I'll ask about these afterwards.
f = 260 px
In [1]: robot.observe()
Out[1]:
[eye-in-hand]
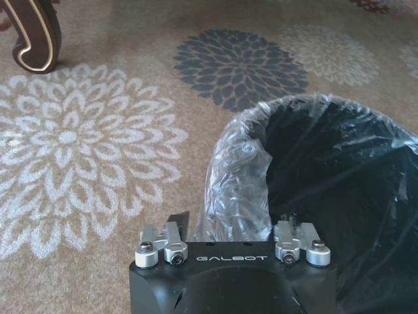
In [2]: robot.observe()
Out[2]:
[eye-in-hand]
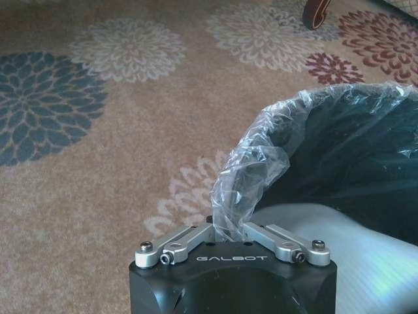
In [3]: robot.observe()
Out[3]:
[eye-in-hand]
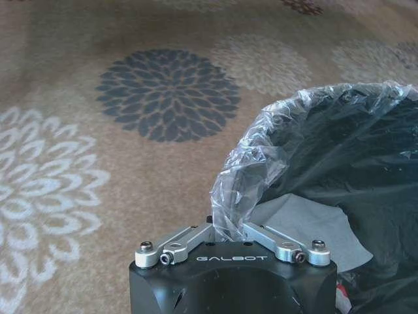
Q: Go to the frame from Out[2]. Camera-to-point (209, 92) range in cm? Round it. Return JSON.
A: {"result_cm": 72}
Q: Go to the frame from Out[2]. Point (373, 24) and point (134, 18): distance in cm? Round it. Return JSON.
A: {"result_cm": 103}
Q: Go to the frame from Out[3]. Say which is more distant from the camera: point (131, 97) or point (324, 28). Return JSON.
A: {"result": "point (324, 28)"}
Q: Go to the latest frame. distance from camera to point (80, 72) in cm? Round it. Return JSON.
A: {"result_cm": 67}
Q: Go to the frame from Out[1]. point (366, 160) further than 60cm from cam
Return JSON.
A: {"result": false}
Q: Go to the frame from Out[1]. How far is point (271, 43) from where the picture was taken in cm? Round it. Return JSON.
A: {"result_cm": 81}
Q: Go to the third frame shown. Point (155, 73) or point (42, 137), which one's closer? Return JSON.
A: {"result": "point (42, 137)"}
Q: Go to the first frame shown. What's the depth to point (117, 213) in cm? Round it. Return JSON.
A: {"result_cm": 42}
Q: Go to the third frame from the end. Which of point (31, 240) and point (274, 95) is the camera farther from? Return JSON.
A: {"result": "point (274, 95)"}
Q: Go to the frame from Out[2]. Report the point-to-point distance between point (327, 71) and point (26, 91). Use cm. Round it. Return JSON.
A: {"result_cm": 90}
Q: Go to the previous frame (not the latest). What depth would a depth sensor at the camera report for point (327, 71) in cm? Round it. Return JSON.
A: {"result_cm": 87}
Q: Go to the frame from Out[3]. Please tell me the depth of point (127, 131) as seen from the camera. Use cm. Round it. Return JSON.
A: {"result_cm": 58}
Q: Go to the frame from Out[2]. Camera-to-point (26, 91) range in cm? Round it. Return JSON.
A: {"result_cm": 62}
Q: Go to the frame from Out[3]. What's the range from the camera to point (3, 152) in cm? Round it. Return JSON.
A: {"result_cm": 50}
